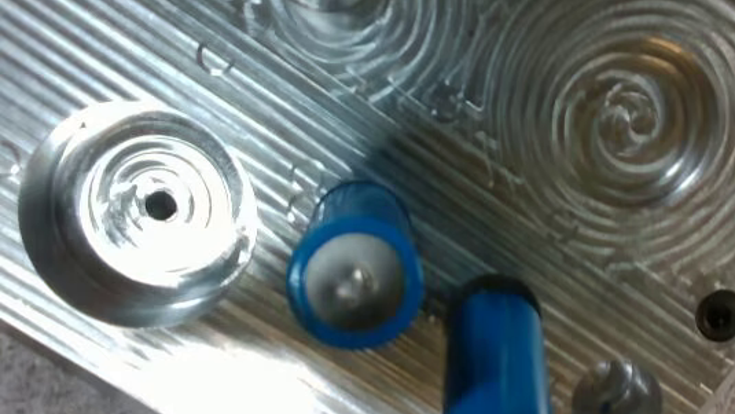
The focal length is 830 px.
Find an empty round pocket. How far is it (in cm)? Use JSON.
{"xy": [136, 208], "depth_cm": 15.0}
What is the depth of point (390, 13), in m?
0.146
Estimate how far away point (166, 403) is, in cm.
15.7
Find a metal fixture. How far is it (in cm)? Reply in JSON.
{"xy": [618, 118], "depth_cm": 15.5}
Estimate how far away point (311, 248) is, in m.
0.109
